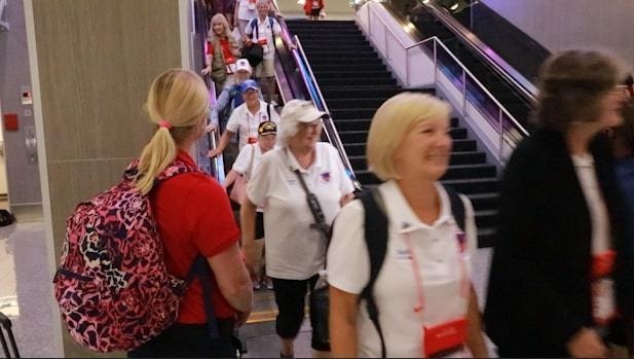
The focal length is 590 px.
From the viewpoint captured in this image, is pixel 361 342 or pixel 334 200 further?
pixel 334 200

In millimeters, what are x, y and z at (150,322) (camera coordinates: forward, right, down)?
(1772, -497, 427)

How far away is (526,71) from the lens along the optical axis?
30.9 ft

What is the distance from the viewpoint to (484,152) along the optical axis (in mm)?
8266

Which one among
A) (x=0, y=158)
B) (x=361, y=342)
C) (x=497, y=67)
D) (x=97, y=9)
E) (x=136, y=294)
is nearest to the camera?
(x=361, y=342)

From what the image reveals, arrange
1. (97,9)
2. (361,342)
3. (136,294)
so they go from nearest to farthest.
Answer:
(361,342)
(136,294)
(97,9)

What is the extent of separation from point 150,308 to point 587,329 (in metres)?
1.25

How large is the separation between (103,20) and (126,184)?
54.4 inches

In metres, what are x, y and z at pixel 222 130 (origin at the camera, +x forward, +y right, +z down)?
(7.06, -1.12, -0.59)

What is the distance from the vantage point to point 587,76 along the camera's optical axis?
5.41 ft

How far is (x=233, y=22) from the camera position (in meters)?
10.5

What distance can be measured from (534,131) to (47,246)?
2446 millimetres

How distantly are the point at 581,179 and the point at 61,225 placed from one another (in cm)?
241

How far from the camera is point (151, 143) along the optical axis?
5.93ft

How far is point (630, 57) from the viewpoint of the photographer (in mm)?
7625

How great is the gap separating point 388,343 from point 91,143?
2.06 metres

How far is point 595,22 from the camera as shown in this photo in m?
8.41

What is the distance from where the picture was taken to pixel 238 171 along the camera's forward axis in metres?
4.53

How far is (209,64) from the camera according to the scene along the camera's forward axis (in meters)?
8.27

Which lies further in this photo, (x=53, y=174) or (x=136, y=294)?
(x=53, y=174)

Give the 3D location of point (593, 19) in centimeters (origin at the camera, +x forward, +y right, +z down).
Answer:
(845, 394, -228)

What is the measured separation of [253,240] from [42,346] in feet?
5.77

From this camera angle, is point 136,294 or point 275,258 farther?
point 275,258
